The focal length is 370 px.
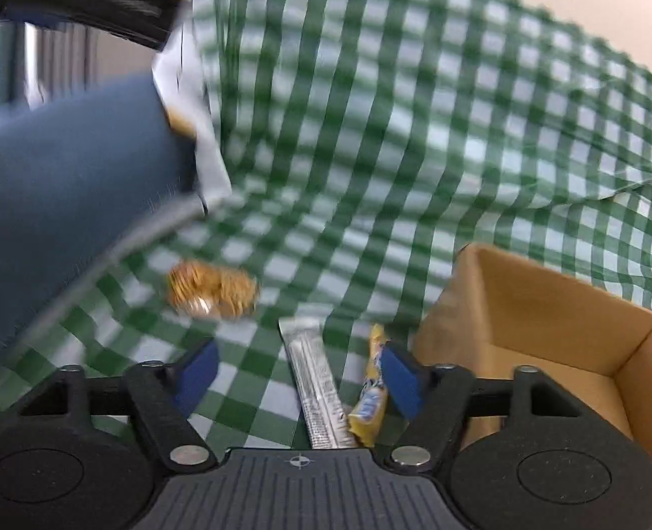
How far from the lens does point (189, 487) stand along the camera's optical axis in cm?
4.7

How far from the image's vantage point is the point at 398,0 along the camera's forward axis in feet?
1.530

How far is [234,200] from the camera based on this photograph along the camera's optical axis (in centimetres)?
53.1

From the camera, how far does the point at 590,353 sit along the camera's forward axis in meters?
0.352

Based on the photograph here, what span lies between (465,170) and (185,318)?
1.403 feet

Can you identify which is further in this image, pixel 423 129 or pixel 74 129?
pixel 423 129

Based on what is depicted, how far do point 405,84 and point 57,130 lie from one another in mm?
462

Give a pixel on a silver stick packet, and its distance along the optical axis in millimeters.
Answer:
(312, 383), 322 millimeters

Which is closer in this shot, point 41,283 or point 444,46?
point 41,283

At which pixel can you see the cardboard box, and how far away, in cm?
(555,323), 34.2 cm

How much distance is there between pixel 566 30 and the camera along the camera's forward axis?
43.9 centimetres

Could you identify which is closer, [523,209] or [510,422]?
[510,422]

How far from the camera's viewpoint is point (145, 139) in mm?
384

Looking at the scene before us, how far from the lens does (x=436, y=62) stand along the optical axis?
1.610 ft

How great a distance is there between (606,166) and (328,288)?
1.696ft

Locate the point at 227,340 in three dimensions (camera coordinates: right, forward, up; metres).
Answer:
(-0.093, 0.341, -0.072)

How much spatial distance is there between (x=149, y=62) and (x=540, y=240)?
0.894m

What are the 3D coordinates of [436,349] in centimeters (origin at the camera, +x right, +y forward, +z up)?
(9.2, 29.9, -7.0)

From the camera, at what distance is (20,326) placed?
240 millimetres
